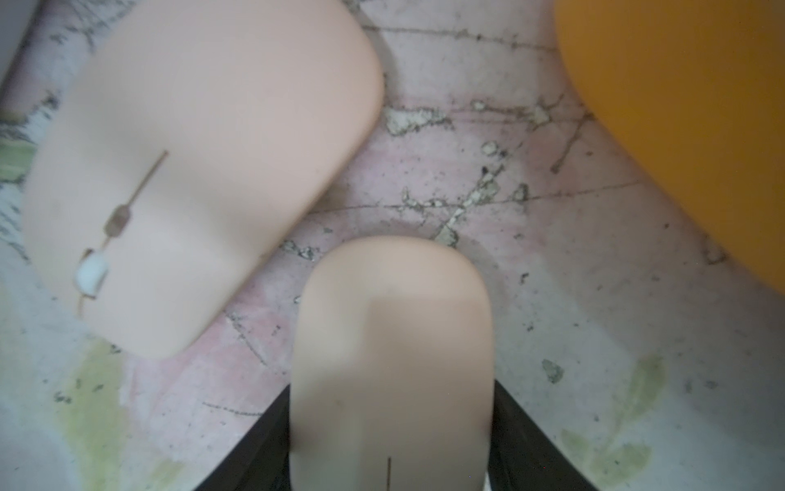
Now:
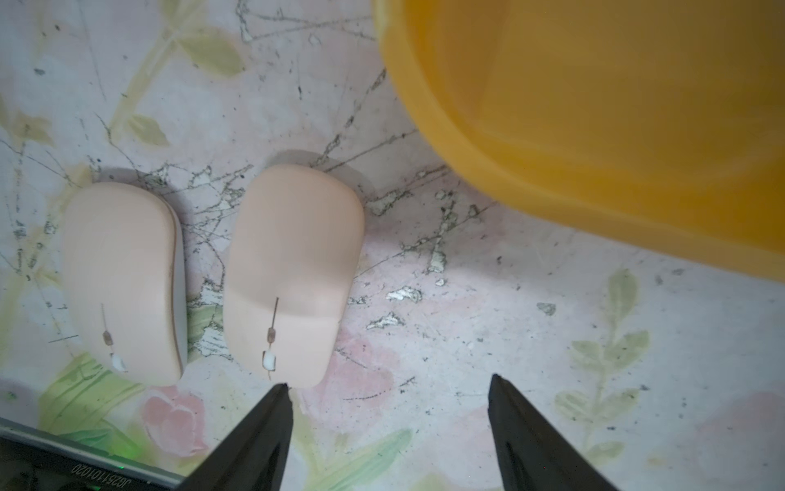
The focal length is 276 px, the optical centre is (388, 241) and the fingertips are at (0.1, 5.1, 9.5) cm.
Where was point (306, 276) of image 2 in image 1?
[234, 157]
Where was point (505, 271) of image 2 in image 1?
[523, 297]
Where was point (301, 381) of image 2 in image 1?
[141, 344]
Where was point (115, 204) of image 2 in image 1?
out of view
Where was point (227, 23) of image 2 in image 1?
out of view
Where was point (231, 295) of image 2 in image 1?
[70, 109]
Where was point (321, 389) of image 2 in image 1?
[173, 372]
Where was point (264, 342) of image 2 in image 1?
[97, 231]
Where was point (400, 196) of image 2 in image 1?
[435, 122]
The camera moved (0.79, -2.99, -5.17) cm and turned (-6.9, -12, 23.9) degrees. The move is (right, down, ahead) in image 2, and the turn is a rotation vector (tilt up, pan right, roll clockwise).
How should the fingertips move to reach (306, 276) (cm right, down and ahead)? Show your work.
Match in image 1: (234, 157)
Lens distortion: small
With the camera's turn undone = (234, 157) rotated by (6.9, 12, -23.9) degrees = (273, 185)
Parallax in y = 185 − 276 = -91 px
Pixels from centre = 185 − 241 = -56 px
Depth = (focal length × move down − pixels from centre × move ahead) ÷ parallax = (276 × (-2.99) − (-56) × (-5.17)) ÷ (-91) = (-825.24 − 289.52) ÷ (-91) = -1114.76 ÷ (-91) = 12.3 cm
Right of the camera = (x − centre x) × depth ÷ focal length = (306 − 388) × 12.3 ÷ 276 = -3.7 cm
Down from the camera = (y − centre y) × depth ÷ focal length = (276 − 241) × 12.3 ÷ 276 = 1.6 cm
From the fingertips = (right, down, depth) − fingertips = (-3.7, 1.6, 12.3) − (0.1, 5.1, 9.5) = (-3.8, -3.5, 2.8) cm
Would the fingertips close on that exact spot? no
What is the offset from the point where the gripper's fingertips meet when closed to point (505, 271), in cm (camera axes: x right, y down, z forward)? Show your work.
Match in image 1: (523, 297)
Lens distortion: small
With the camera's turn undone = (523, 297) rotated by (6.9, 12, -23.9) degrees = (608, 189)
Parallax in x = 608 − 505 = 103 px
Pixels from centre = 608 − 388 = 220 px
Depth = (focal length × move right − pixels from centre × move ahead) ÷ parallax = (276 × 0.79 − 220 × (-5.17)) ÷ 103 = (218.04 − (-1137.4)) ÷ 103 = 1355.44 ÷ 103 = 13.2 cm
Right of the camera = (x − centre x) × depth ÷ focal length = (505 − 388) × 13.2 ÷ 276 = 5.6 cm
Down from the camera = (y − centre y) × depth ÷ focal length = (271 − 241) × 13.2 ÷ 276 = 1.4 cm
From the fingertips = (right, down, depth) − fingertips = (5.6, 1.4, 13.2) − (0.1, 5.1, 9.5) = (5.5, -3.7, 3.7) cm
Would the fingertips close on that exact spot? no
